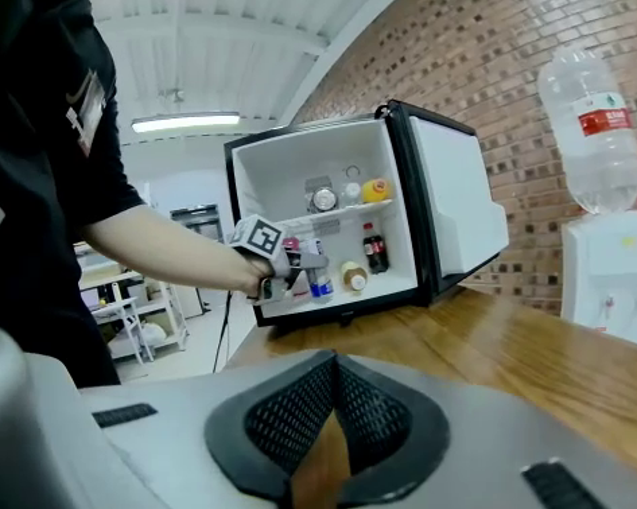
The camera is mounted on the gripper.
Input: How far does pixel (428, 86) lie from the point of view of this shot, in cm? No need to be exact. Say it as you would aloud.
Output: eighty-seven centimetres
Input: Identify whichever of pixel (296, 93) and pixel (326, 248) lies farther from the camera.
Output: pixel (296, 93)
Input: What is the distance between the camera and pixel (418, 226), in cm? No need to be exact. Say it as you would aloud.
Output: forty-three centimetres
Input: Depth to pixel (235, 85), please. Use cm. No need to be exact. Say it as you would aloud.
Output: one hundred ninety-nine centimetres
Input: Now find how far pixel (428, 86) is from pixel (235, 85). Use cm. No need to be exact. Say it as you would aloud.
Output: two hundred twenty-nine centimetres
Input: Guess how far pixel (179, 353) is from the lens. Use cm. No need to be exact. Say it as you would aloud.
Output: one hundred ninety-one centimetres
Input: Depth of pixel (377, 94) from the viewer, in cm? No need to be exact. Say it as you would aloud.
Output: one hundred nineteen centimetres
